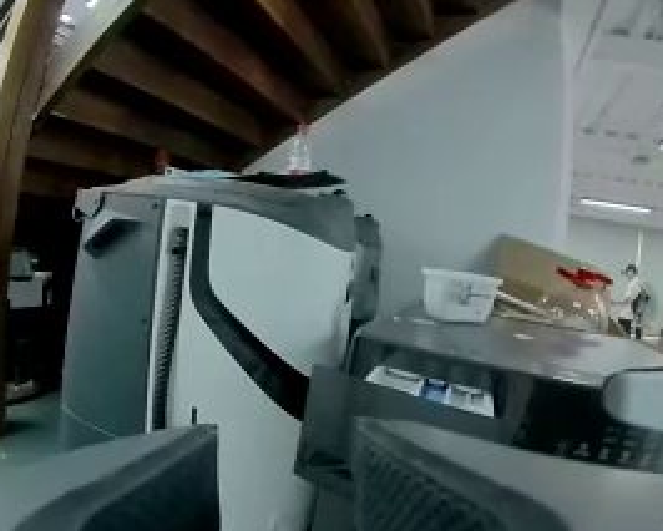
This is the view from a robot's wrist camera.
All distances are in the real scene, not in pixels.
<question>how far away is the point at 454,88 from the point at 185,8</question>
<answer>Looks like 1.351 meters.</answer>
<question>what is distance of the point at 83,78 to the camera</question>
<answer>It's 1.155 meters away.</answer>
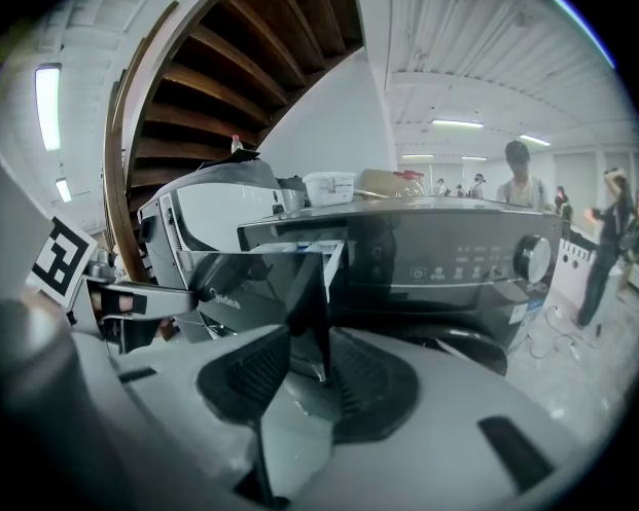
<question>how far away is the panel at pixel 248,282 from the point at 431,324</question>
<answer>Looks like 0.227 meters.</answer>
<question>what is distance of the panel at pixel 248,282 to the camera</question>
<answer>It's 0.111 meters away.</answer>
